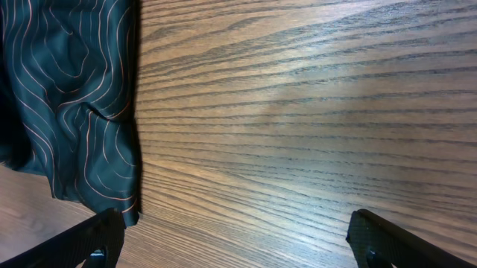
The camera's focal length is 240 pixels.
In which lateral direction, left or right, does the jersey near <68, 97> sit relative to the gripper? left
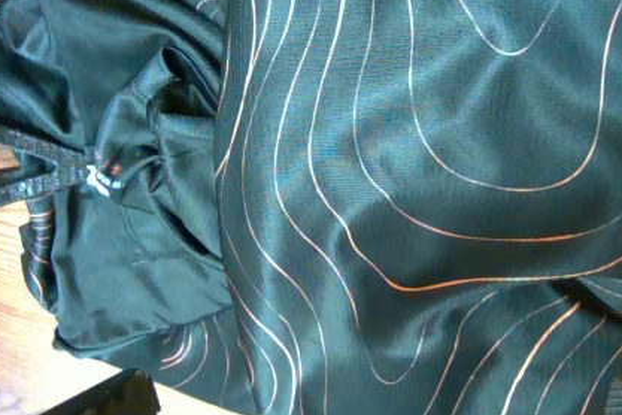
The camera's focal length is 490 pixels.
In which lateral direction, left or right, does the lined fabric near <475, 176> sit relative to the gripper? right
